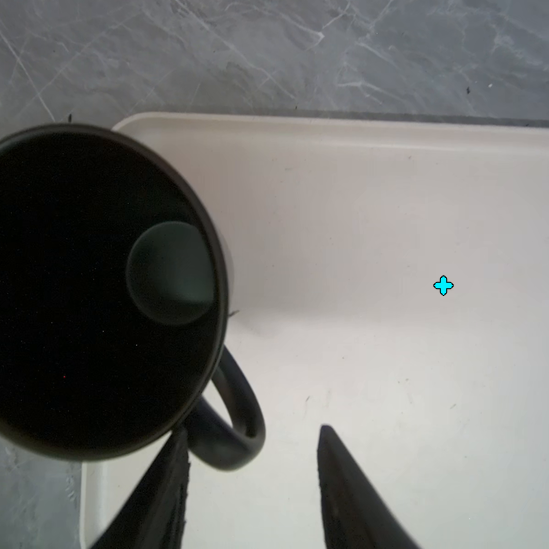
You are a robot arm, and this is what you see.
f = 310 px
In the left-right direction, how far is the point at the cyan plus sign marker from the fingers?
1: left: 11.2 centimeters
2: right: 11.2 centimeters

2

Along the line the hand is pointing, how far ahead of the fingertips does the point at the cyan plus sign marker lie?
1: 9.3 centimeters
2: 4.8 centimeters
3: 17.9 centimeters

1

